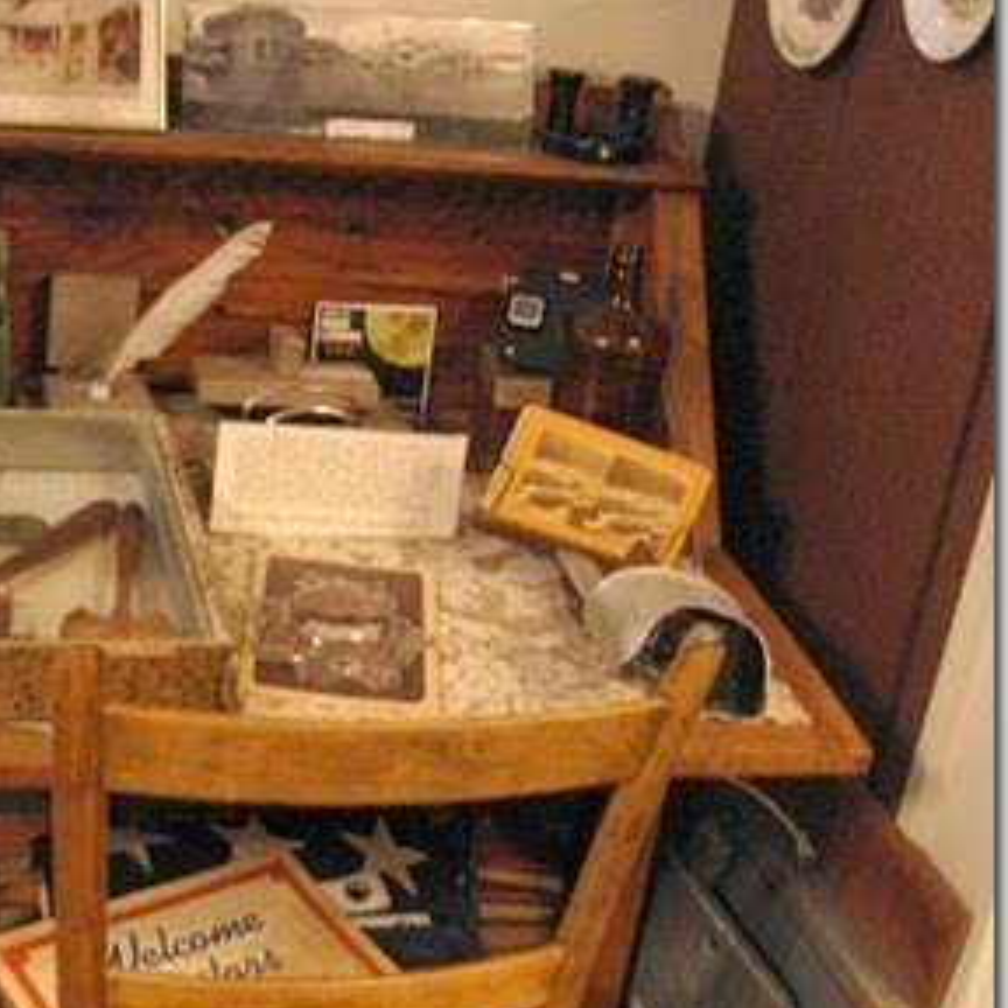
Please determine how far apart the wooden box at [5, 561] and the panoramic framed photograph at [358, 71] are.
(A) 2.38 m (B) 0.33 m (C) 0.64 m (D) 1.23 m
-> C
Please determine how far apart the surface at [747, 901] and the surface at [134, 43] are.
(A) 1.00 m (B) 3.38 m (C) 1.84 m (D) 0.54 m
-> A
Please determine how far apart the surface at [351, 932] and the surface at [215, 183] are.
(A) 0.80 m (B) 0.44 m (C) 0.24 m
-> A
